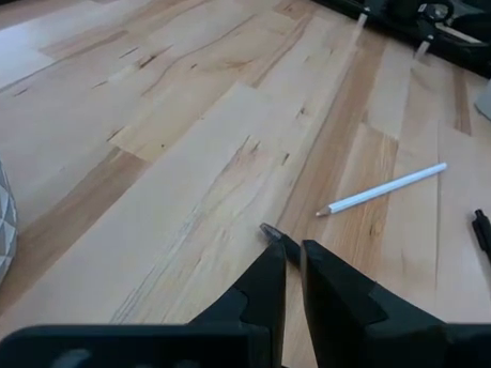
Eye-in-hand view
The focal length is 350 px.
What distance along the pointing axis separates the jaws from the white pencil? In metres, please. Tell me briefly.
Estimated 0.200 meters.
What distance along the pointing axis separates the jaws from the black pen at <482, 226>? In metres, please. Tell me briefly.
Estimated 0.172 meters.
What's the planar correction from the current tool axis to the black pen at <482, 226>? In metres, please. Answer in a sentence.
You'd move 0.181 meters to the right and 0.069 meters down.
